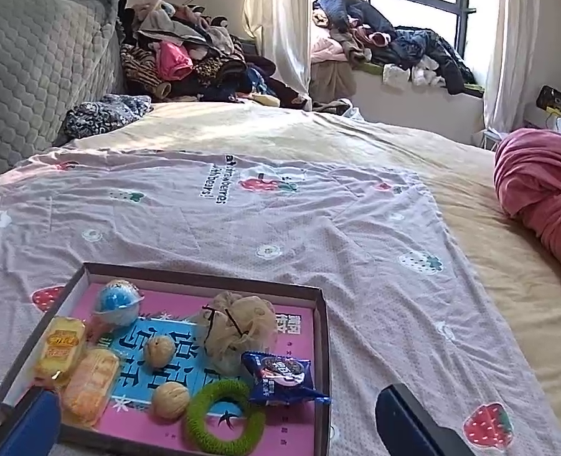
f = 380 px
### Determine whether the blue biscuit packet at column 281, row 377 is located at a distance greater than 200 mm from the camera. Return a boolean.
True

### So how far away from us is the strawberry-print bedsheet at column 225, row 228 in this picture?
About 590 mm

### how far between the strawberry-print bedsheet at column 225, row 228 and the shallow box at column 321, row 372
About 299 mm

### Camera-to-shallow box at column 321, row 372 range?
About 360 mm

